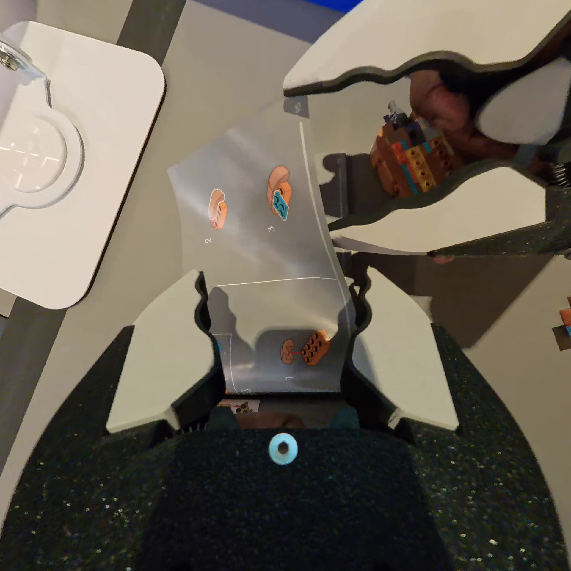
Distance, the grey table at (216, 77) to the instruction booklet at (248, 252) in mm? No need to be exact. 154 millimetres.
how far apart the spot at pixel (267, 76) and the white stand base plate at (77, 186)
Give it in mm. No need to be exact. 181 millimetres.
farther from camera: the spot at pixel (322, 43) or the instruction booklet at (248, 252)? The instruction booklet at (248, 252).
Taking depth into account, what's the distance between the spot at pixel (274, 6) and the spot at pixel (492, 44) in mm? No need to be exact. 211 millimetres.
